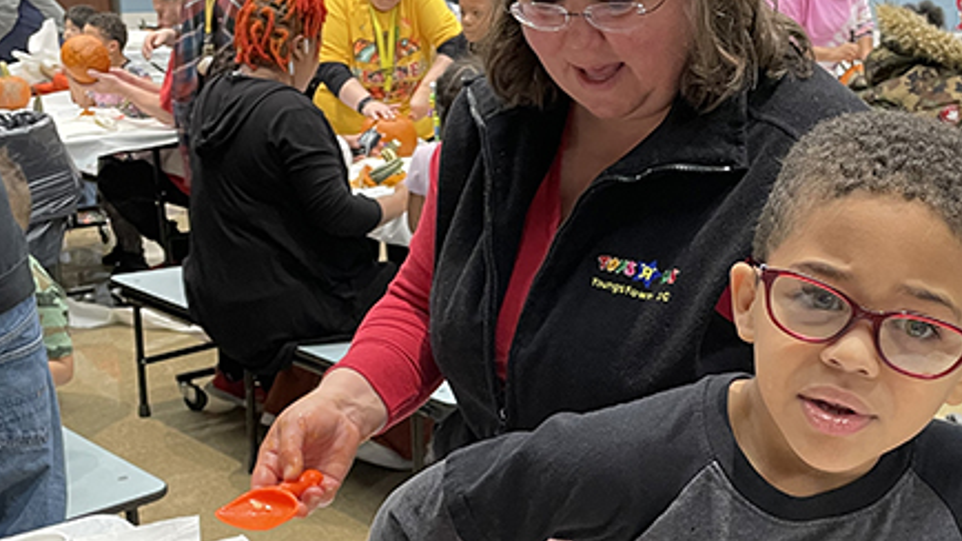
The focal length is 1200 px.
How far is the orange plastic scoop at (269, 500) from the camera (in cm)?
126.9
